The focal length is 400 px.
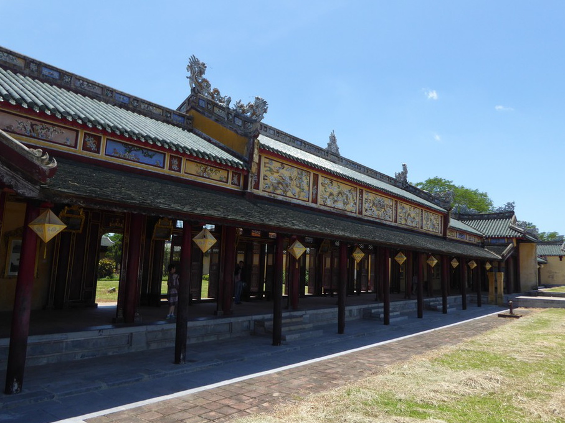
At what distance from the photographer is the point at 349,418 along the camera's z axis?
5363mm

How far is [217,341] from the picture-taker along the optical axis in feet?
35.4

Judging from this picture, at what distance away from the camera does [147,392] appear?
21.5 feet

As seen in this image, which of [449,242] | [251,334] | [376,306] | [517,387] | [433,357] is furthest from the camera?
[449,242]

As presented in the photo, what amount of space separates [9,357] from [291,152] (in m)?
12.6

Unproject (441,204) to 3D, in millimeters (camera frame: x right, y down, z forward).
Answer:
(10744, -488, 26884)

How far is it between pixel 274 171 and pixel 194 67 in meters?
5.40

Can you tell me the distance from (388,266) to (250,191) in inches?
237

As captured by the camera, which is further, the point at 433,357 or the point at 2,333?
the point at 433,357

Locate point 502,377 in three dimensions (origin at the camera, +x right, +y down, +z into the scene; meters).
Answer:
(4.30, 3.25, 7.85)

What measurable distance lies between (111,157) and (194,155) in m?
2.21

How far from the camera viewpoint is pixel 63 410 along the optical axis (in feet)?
18.4

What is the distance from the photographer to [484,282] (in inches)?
1350

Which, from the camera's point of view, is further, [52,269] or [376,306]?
[376,306]

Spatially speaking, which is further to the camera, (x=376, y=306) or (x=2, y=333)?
(x=376, y=306)

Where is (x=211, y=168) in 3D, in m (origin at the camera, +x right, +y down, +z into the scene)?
(-2.08, -1.28, 11.83)

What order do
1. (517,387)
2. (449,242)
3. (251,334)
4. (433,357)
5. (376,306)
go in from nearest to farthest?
(517,387), (433,357), (251,334), (376,306), (449,242)

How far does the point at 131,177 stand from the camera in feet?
31.2

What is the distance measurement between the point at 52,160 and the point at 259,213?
18.4ft

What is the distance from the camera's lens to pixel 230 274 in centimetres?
1206

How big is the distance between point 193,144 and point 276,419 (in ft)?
28.3

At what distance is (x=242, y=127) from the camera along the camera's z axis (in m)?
13.3

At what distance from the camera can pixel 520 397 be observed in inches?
259
